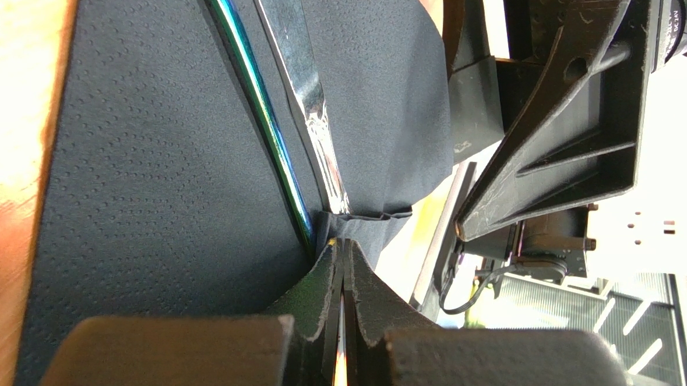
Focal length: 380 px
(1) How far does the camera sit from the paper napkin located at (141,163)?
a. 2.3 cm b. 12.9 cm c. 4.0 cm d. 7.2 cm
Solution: d
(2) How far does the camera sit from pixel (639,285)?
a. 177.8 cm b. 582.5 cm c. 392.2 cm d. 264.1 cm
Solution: c
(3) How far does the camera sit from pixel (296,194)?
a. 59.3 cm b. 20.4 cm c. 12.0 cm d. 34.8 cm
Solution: c
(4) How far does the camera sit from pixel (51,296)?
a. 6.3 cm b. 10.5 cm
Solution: a
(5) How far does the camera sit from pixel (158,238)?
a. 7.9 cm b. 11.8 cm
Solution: a
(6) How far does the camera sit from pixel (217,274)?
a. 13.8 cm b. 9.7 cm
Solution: b
